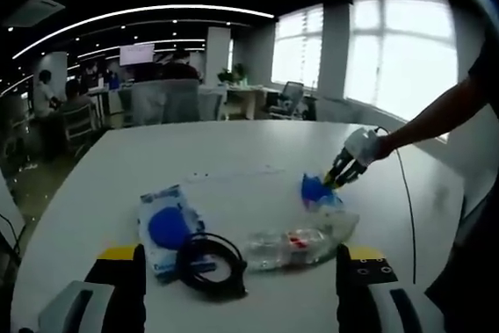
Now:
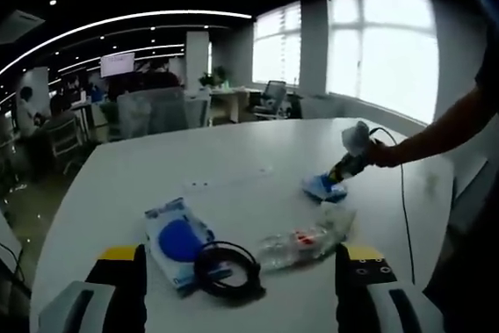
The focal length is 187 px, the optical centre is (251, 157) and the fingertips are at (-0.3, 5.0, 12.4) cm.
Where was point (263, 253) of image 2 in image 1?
[251, 250]
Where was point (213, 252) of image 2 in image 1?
[200, 243]
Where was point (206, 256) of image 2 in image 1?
[192, 246]
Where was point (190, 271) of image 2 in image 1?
[172, 259]
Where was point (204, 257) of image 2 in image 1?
[189, 247]
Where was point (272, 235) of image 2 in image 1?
[262, 233]
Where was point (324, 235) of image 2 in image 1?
[320, 239]
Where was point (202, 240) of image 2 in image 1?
[192, 229]
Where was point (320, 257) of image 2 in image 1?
[313, 263]
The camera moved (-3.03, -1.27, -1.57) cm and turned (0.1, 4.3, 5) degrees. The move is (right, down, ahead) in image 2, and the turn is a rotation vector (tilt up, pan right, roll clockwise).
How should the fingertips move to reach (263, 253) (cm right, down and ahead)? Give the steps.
Same point in image 1: (251, 250)
Lens distortion: small
Corrected for the turn = (251, 250) rotated by (-0.1, -4.3, -5) degrees = (245, 251)
Disparity in x = 245 − 263 = -18 px
Pixels from centre = 245 − 251 = -6 px
Depth = (focal length × move right − pixels from centre × move ahead) / disparity = (187 × (-3.03) − (-6) × (-1.57)) / (-18) = (-566.61 − 9.42) / (-18) = -576.03 / (-18) = 32.0 cm
Right of the camera ≈ 2.2 cm
Down from the camera ≈ 18.2 cm
Offset = (right, down, depth) − fingertips = (2.2, 18.2, 32.0) − (-0.3, 5.0, 12.4) = (2.5, 13.2, 19.6) cm
Between the fingers? no
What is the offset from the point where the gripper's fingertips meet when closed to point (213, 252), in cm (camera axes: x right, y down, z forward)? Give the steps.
Same point in image 1: (200, 243)
Lens distortion: too large to triangulate
Estimated depth ≈ 30.3 cm
Right of the camera ≈ -6.9 cm
Down from the camera ≈ 17.3 cm
Offset = (right, down, depth) − fingertips = (-6.9, 17.3, 30.3) − (-0.3, 5.0, 12.4) = (-6.6, 12.3, 17.9) cm
Between the fingers? no
